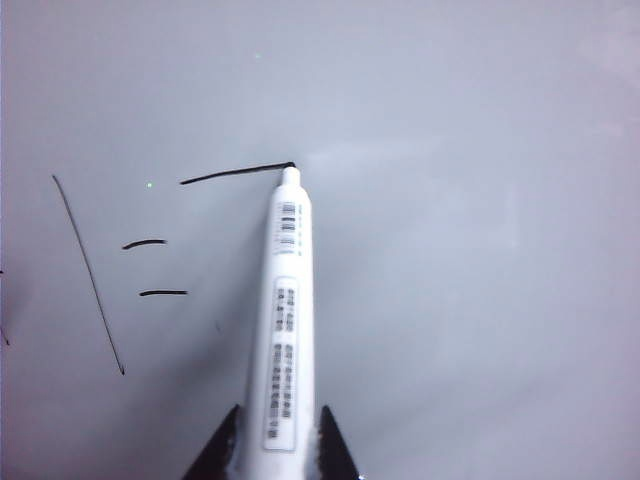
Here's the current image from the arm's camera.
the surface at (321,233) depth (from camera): 19 cm.
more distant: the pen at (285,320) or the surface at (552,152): The surface at (552,152).
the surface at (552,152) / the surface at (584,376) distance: 9 cm.
